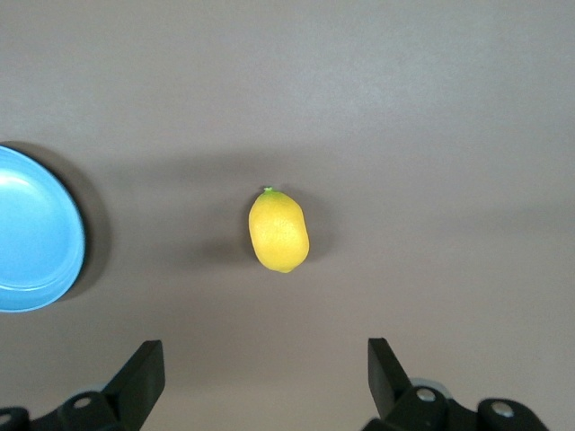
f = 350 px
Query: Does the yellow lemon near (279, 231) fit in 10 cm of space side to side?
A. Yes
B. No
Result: A. Yes
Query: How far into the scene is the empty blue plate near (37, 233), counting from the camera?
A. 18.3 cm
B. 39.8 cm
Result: B. 39.8 cm
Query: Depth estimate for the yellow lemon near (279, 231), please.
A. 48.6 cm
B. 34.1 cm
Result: B. 34.1 cm
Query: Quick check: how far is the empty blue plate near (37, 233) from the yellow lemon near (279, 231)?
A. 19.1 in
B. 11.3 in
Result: B. 11.3 in
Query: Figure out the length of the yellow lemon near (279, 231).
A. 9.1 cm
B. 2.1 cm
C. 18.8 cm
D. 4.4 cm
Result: A. 9.1 cm
